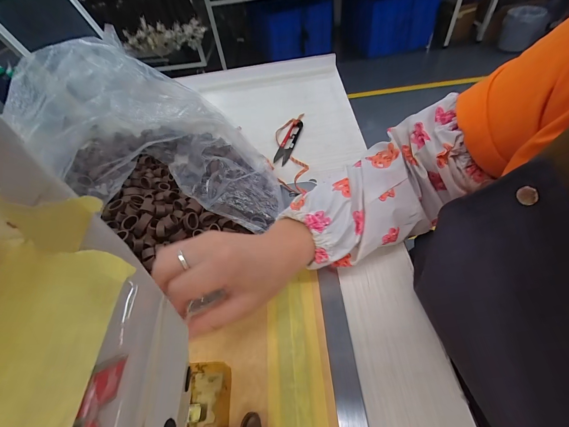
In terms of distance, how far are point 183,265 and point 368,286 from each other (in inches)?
7.23

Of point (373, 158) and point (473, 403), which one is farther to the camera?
point (373, 158)

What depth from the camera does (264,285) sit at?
21.3cm

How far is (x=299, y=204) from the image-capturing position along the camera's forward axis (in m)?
0.273

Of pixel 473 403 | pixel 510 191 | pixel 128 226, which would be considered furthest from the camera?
pixel 128 226

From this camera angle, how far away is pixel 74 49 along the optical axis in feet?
0.983

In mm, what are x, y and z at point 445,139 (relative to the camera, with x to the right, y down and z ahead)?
(143, -66, 242)

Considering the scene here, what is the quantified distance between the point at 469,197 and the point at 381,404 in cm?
17.9

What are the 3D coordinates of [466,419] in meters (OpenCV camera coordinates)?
(0.137, 0.155, 0.205)

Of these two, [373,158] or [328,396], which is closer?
[328,396]

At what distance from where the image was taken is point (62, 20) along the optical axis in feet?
1.441

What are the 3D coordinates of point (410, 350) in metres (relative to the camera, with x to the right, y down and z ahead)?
(0.111, 0.121, 0.241)

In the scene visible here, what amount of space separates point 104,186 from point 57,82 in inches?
4.78

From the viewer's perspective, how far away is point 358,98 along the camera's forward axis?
2260 millimetres

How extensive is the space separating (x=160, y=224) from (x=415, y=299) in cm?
28.0

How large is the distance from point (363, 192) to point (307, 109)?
29.5cm

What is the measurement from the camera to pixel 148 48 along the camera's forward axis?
86.58 inches

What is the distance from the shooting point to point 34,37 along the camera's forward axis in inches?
15.41

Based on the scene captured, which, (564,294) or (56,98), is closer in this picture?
(564,294)

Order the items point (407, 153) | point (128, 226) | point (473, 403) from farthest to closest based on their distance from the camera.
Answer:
1. point (128, 226)
2. point (407, 153)
3. point (473, 403)

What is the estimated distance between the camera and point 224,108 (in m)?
0.524

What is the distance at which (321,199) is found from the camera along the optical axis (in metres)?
0.267

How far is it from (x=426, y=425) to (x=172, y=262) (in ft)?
0.748
